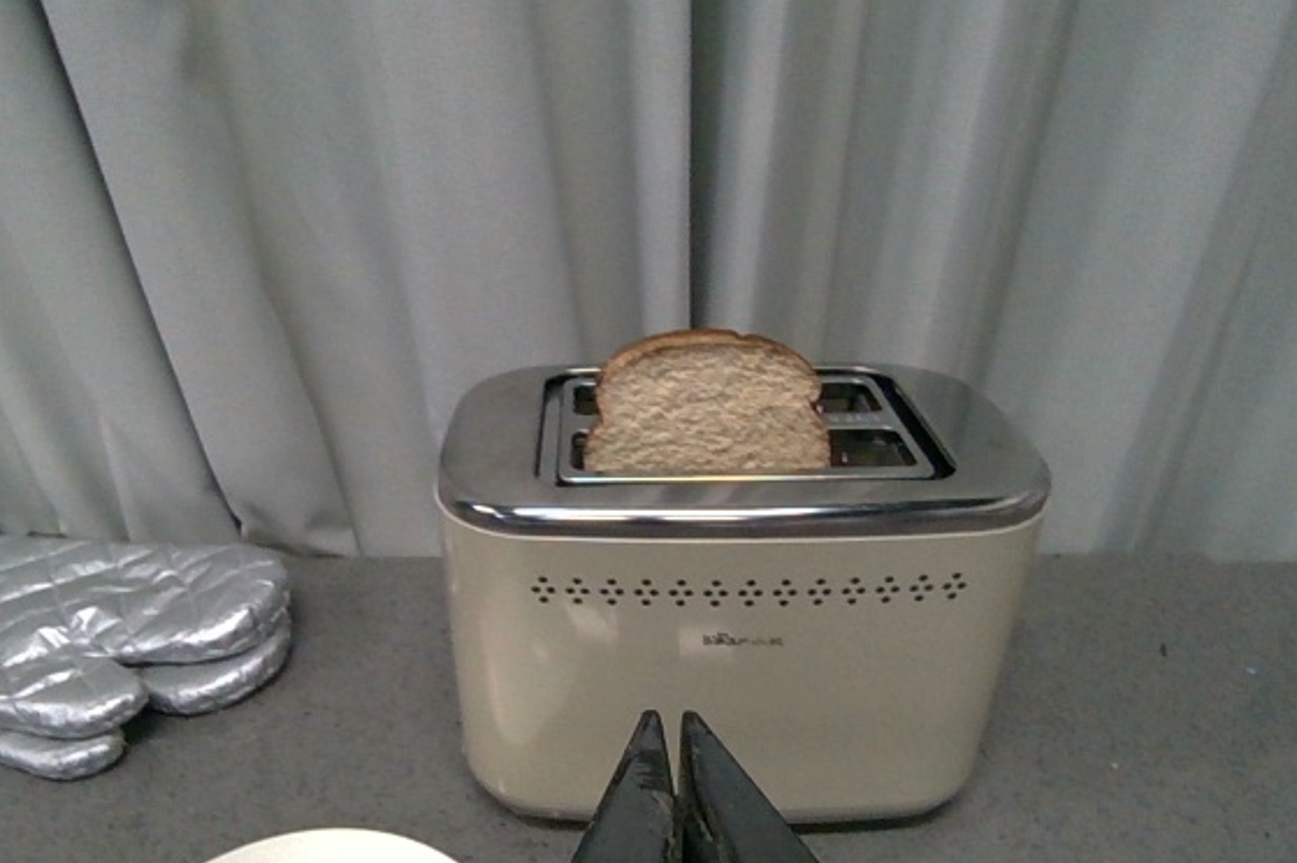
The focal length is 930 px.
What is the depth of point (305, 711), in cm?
51.8
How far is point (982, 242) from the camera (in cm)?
54.0
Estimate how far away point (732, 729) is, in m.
0.393
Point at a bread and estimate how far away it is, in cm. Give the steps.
Position in the image: (699, 400)
Edge pixels: (597, 402), (815, 402)
Size in the image = 815 − 597 = 218 px
Actual size ≈ 8.7 cm
Distance from the camera = focal length × actual size ÷ size in the image = 930 × 8.7 ÷ 218 = 37.1 cm
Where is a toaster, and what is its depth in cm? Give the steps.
Position in the image: (829, 608)
Edge pixels: (448, 593), (1022, 593)
Size in the image = 1022 − 448 = 574 px
Actual size ≈ 23.2 cm
Distance from the camera = focal length × actual size ÷ size in the image = 930 × 23.2 ÷ 574 = 37.6 cm
